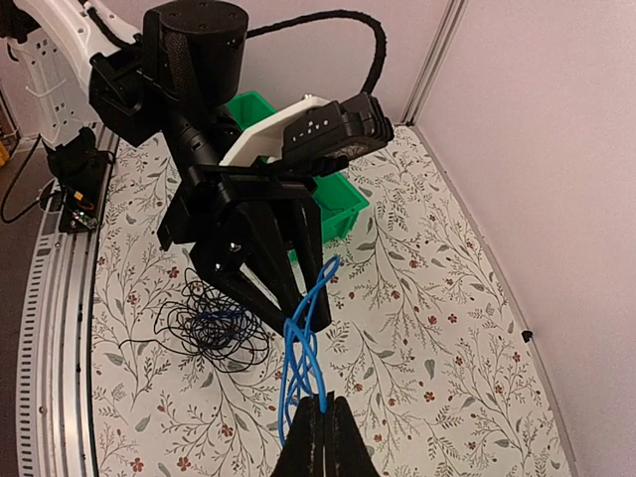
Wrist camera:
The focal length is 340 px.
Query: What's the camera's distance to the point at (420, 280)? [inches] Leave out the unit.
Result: 22.0
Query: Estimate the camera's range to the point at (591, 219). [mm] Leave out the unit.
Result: 412
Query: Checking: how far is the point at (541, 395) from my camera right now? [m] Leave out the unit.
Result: 0.462
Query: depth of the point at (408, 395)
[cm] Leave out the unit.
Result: 44.0
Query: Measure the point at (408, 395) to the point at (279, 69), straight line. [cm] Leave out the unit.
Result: 68.0
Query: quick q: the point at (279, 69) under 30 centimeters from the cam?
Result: no
